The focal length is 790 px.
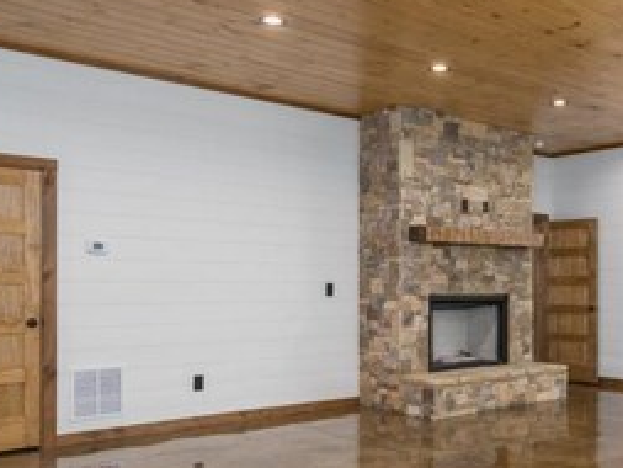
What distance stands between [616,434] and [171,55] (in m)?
4.40

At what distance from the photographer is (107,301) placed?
20.6 ft

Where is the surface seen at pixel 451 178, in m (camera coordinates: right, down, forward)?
(1.38, -0.53, 7.62)

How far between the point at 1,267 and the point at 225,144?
2027 mm

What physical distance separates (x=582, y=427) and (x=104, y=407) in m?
3.77

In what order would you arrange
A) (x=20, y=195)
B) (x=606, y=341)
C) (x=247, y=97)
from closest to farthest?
(x=20, y=195) < (x=247, y=97) < (x=606, y=341)

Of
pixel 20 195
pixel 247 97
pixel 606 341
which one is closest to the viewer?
pixel 20 195

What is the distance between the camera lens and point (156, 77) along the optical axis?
6560mm

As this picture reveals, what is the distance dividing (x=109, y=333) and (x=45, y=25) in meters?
2.22

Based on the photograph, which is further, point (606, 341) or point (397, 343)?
point (606, 341)

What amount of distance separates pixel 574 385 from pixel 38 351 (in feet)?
18.8

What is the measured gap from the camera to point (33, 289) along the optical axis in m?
5.96

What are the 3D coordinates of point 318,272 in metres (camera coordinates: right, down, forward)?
(0.10, 0.37, 7.44)

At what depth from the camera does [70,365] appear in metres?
6.09

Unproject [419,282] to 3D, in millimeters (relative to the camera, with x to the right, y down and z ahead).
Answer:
(1031, 456, 7343)

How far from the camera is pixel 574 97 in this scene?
6659mm

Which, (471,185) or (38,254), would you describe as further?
(471,185)

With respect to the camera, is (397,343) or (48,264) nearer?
(48,264)

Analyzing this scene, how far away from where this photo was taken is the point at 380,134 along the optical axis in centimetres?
748

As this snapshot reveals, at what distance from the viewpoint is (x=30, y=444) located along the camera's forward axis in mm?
5892

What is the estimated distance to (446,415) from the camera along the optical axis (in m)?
6.70

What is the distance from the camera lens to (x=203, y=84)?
675cm

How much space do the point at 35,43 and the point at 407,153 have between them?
3144 millimetres
